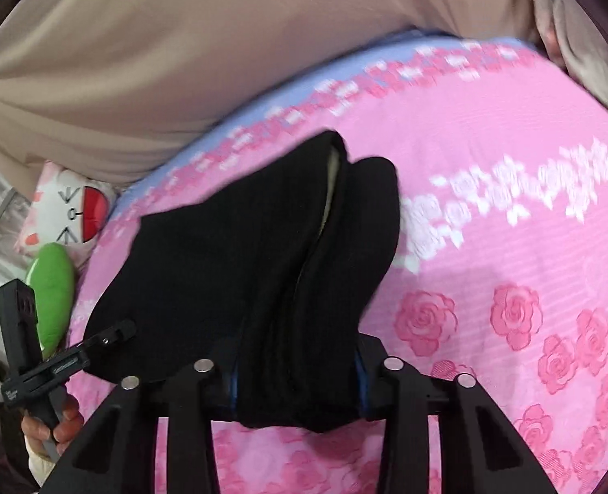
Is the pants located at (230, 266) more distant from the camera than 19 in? no
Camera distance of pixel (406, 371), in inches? approximately 2.9 in
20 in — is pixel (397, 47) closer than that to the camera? yes
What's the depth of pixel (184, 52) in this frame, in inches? approximately 12.3 in
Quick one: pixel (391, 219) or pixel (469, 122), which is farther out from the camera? pixel (469, 122)
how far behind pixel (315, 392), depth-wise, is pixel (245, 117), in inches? approximately 14.5 in
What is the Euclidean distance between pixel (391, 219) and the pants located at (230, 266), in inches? approximately 5.0 in
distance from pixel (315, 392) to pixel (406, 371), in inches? approximately 1.4 in
